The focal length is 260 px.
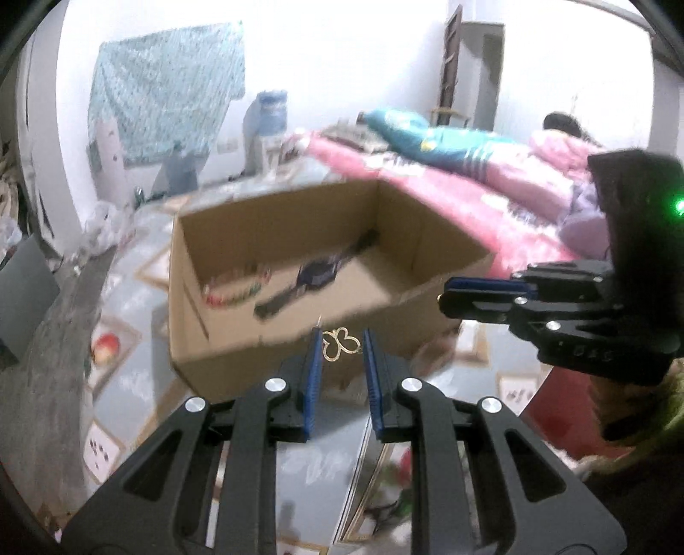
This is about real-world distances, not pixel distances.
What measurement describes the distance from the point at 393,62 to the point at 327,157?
2.225m

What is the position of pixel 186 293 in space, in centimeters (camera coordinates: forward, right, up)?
(21.8, -14.9, -2.1)

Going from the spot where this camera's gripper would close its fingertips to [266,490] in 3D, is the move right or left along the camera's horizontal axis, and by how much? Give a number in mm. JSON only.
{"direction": "left", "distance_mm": 18}

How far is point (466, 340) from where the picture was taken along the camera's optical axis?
11.59 inches

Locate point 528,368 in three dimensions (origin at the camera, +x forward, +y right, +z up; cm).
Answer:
(25.6, 23.3, -12.2)

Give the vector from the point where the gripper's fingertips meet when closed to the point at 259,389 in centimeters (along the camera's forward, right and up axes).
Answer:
(-5.5, -2.7, -0.3)

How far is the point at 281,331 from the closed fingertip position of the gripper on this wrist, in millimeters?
177

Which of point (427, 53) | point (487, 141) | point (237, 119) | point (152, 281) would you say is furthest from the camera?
point (427, 53)

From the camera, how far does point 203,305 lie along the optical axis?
30.0 cm

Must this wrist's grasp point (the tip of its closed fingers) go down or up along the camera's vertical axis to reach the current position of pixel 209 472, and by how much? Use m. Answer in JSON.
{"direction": "down", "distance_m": 0.021}

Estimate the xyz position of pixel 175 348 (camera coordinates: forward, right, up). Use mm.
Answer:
(134, -105, -48)

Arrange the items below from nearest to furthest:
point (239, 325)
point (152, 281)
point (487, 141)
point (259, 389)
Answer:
1. point (259, 389)
2. point (239, 325)
3. point (152, 281)
4. point (487, 141)

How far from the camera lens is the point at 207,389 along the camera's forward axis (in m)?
0.156

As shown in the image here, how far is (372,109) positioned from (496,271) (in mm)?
2481

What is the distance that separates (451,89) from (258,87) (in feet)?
6.417

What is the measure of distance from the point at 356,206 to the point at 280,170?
41.2 cm

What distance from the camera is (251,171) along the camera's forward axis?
214.0 cm

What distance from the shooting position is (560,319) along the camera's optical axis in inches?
3.68

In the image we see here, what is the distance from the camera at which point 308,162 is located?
0.713 m

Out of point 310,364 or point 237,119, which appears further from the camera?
point 237,119

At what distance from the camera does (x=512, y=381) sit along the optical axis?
244 mm

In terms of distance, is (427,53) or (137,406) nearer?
(137,406)

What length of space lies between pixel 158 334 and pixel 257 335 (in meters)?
0.136

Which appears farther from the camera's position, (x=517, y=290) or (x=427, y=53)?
(x=427, y=53)

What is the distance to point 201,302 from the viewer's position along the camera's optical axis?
29.4cm

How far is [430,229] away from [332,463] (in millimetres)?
288

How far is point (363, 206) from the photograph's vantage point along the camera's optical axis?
400 millimetres
